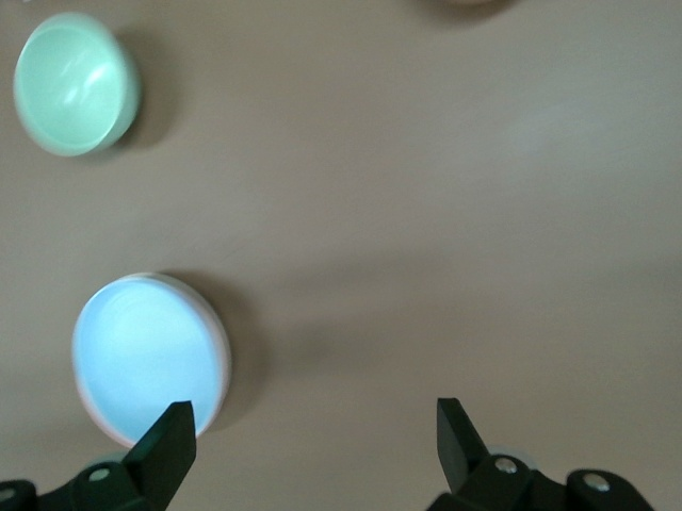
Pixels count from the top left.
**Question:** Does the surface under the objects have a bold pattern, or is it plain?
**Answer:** Plain, with no bold pattern

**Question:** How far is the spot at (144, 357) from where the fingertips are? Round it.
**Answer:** 37 centimetres

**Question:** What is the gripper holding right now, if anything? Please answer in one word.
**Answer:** Nothing

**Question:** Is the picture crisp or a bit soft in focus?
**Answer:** A bit soft

